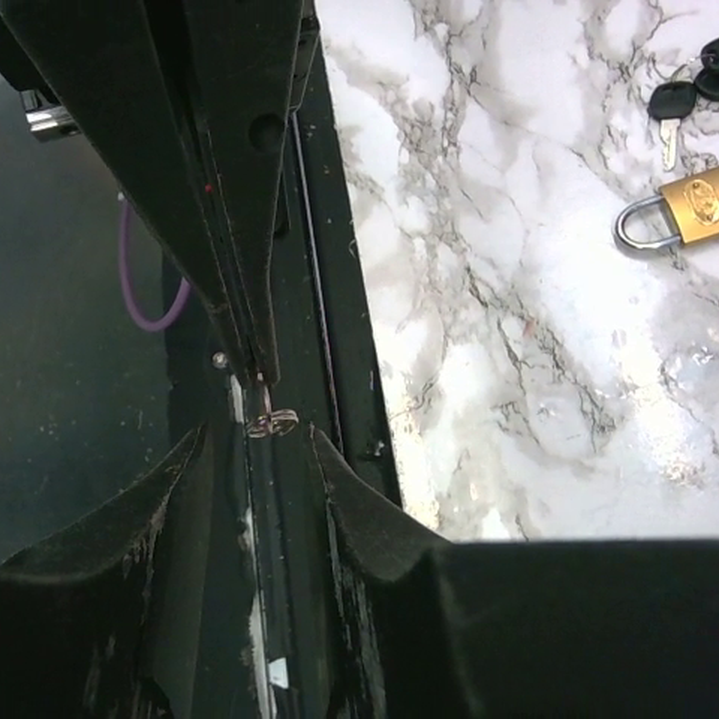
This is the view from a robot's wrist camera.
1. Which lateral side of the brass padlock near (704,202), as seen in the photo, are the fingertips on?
left
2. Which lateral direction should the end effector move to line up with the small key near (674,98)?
right
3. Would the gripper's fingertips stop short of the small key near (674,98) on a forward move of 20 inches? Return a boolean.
False
